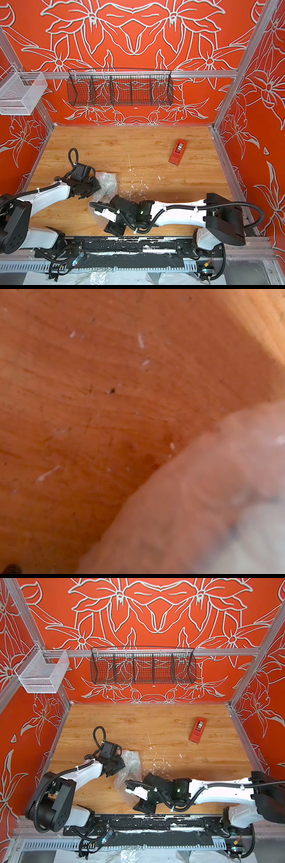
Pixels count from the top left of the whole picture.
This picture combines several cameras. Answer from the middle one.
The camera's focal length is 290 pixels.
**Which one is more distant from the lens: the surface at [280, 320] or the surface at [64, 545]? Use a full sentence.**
Between the surface at [280, 320] and the surface at [64, 545], the object deeper in the scene is the surface at [280, 320].

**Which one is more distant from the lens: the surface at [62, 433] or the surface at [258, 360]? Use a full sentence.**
Between the surface at [62, 433] and the surface at [258, 360], the object deeper in the scene is the surface at [258, 360].

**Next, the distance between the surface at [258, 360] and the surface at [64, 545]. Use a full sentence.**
Measured in 3D, the distance from the surface at [258, 360] to the surface at [64, 545] is 11.0 cm.

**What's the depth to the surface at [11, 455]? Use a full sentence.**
In camera coordinates, the surface at [11, 455] has a depth of 8.1 cm.

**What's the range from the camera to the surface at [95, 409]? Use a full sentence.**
The photo places the surface at [95, 409] at a depth of 9.6 cm.

